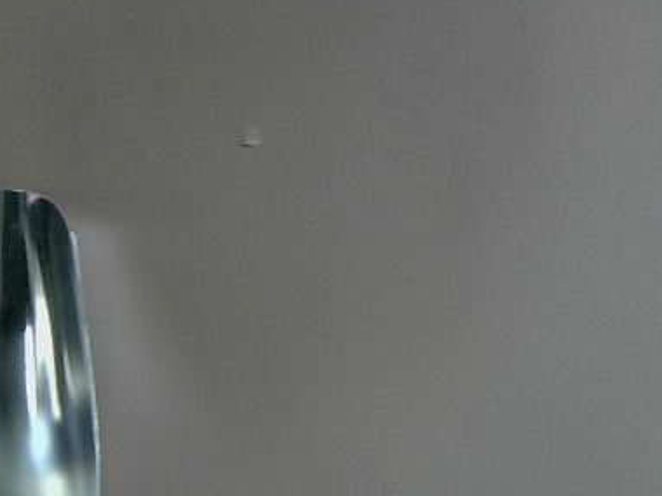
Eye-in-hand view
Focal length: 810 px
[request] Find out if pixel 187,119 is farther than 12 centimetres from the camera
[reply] yes
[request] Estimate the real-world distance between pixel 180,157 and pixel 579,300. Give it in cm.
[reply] 14.9
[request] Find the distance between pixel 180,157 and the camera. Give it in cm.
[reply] 28.2
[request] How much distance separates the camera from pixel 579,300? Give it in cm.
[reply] 28.3
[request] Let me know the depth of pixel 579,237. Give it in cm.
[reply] 28.1
